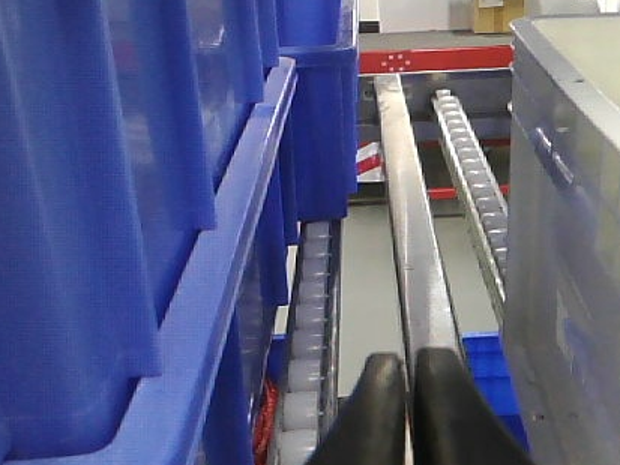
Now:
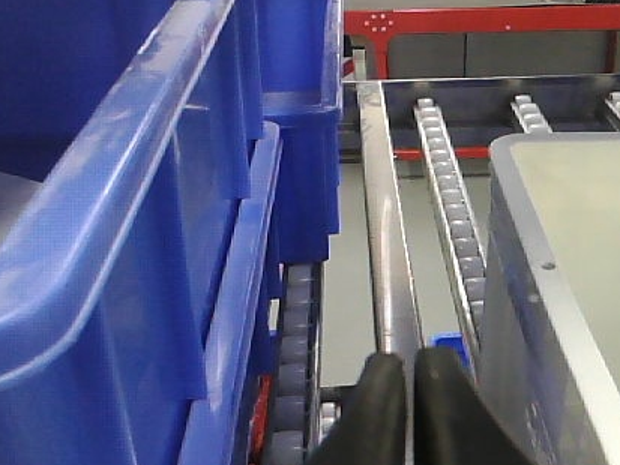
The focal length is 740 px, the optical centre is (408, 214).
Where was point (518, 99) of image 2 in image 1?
hidden
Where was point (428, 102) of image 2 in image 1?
[446, 92]
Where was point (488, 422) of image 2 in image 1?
on the gripper
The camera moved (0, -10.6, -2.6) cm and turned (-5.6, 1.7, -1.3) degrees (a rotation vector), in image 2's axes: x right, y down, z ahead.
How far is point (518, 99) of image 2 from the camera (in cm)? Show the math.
Match in image 1: hidden, so can't triangulate
Depth by eye ~ 102.4 cm
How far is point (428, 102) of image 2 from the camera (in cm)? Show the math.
Match in image 1: (446, 92)
Lens distortion: small
Corrected for the turn = (446, 92) rotated by (5.6, -1.7, 1.3) degrees = (428, 17)
Parallax in y = 17 - 102 = -85 px
Pixels from centre = 17 - 214 = -197 px
Depth = (focal length * move down - pixels from centre * move ahead) / parallax = (740 * (-10.6) - (-197) * (-2.6)) / (-85) = (-7844 - 512.2) / (-85) = -8356.2 / (-85) = 98.3 cm
